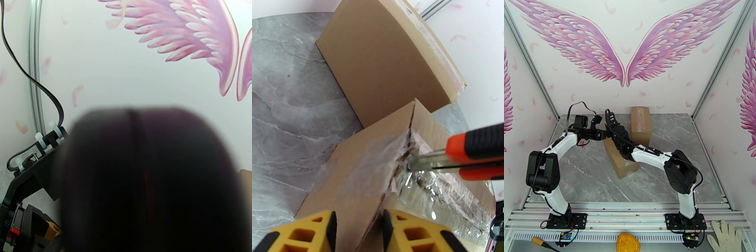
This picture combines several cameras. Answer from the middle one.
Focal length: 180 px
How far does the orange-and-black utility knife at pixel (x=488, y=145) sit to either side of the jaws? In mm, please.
46 mm to the right
